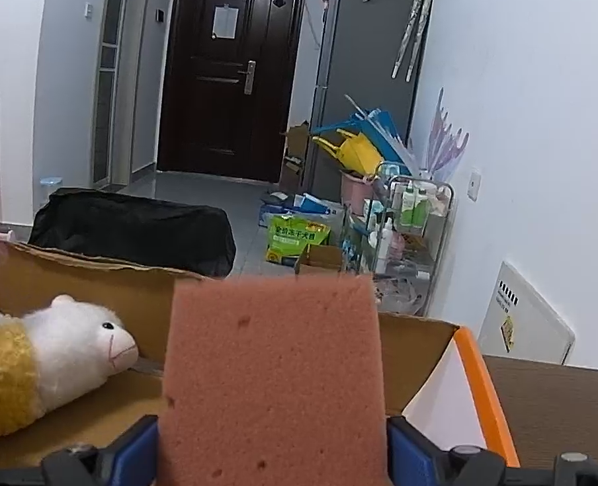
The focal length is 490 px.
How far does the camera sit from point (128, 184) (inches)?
150.0
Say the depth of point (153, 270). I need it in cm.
27.1
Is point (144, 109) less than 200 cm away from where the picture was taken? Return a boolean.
false
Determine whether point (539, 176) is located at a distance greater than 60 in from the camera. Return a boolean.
false
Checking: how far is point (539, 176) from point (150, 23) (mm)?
3527
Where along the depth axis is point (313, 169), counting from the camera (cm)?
280.8
